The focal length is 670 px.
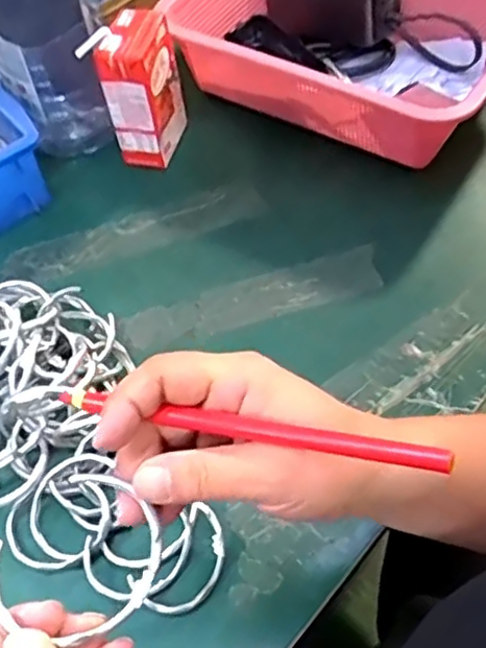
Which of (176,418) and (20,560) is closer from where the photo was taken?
(176,418)

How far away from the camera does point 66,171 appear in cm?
61.1

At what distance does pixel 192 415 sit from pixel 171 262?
0.290m

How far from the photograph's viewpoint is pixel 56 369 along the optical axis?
1.516 ft

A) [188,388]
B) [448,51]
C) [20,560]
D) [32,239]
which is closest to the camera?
[188,388]

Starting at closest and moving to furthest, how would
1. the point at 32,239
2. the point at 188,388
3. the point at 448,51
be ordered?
1. the point at 188,388
2. the point at 32,239
3. the point at 448,51

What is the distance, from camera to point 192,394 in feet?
0.877

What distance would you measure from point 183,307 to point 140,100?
6.78 inches

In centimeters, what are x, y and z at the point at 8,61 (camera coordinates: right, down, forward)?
(-19.4, -21.7, 57.6)

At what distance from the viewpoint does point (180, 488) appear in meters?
0.257

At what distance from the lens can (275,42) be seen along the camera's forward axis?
0.619 m

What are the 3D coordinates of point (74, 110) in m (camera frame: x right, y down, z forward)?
(-0.149, -0.189, 0.612)

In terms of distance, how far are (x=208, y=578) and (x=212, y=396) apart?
17.6 centimetres

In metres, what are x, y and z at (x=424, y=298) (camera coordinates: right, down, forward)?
(0.139, -0.019, 0.509)

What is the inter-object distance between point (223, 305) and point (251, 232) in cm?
8.7

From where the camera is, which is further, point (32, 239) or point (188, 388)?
point (32, 239)

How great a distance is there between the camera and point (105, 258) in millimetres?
549

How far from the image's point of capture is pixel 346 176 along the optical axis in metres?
0.589

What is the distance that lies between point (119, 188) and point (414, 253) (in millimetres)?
260

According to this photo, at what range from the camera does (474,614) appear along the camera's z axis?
10.54 inches

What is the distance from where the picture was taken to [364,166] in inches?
23.34

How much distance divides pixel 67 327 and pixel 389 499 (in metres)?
0.296

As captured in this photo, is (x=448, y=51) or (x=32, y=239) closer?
(x=32, y=239)
